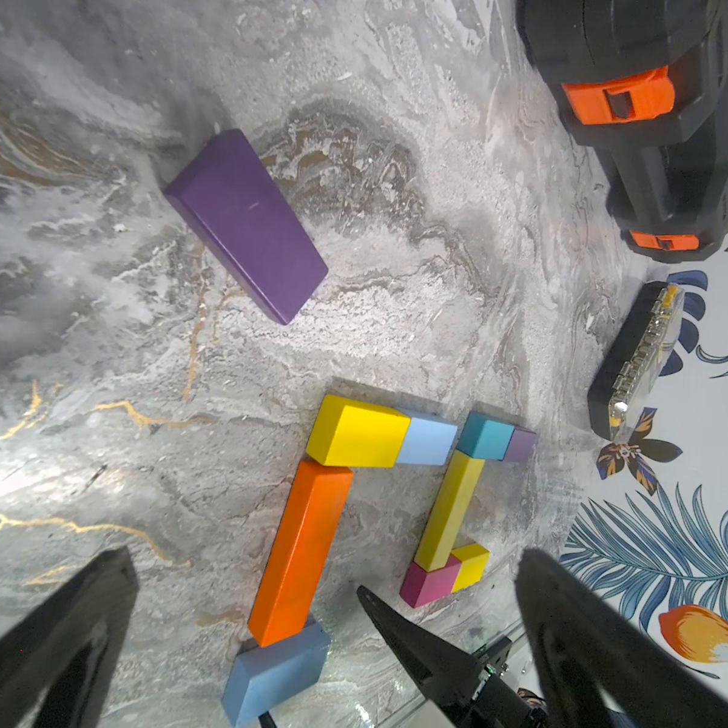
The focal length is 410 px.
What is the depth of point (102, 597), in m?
0.085
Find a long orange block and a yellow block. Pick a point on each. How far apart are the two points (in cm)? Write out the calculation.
Long orange block: at (319, 494), depth ~ 20.0 cm
Yellow block: at (360, 433), depth ~ 20.7 cm
Offset in the image plane ~ 3.4 cm
Depth offset = 20.7 - 20.0 = 0.7 cm
Distance = sqrt(offset in the image plane**2 + depth offset**2) = sqrt(3.4**2 + 0.7**2) = 3.5 cm
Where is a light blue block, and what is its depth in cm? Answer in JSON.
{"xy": [275, 671], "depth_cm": 22.1}
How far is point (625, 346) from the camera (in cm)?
52.3
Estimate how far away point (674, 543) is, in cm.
63.3
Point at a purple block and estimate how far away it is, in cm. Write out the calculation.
Location: (226, 198)
Edges: (196, 157), (312, 292)
Span in the image = sqrt((312 - 196)**2 + (292 - 157)**2) = 178 px
Real span ~ 6.0 cm
Distance from the camera = focal length * real span / span in the image = 410 * 6.0 / 178 = 13.8 cm
